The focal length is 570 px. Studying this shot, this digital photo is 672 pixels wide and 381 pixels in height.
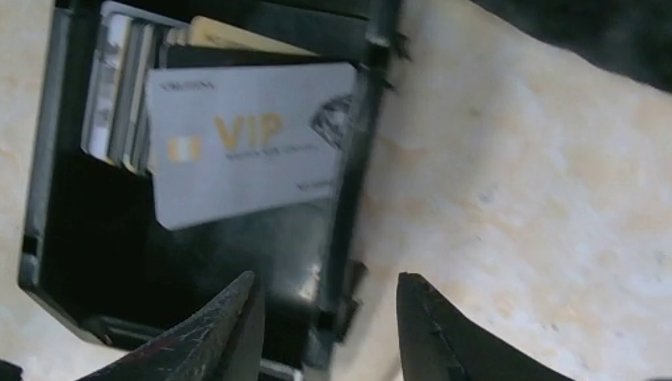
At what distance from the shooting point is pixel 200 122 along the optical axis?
199mm

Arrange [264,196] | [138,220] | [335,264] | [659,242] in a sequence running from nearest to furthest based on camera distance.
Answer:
[335,264], [264,196], [659,242], [138,220]

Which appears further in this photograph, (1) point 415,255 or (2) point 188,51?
(1) point 415,255

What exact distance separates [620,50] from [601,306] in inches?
4.53

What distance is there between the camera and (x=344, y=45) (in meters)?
0.254

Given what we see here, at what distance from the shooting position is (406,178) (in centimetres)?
25.9

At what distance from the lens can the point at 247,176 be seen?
21.5 cm

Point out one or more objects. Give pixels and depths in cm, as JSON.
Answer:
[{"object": "thin pale beige card", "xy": [243, 36], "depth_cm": 20.6}, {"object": "flat silver-grey card", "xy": [250, 141], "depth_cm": 21.2}]

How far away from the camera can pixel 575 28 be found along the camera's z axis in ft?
0.648

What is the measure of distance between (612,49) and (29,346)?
31.0 centimetres

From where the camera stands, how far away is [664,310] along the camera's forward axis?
0.804 ft

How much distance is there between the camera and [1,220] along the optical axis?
0.297 m

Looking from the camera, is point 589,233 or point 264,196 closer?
point 264,196

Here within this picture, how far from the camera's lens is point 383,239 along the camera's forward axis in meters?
0.264

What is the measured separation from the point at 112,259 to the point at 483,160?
0.559ft

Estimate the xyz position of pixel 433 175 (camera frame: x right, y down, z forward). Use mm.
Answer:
(44, -7, 257)

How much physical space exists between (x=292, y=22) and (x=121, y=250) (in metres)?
0.128

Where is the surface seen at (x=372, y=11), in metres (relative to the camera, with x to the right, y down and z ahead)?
(0.011, -0.057, 0.180)
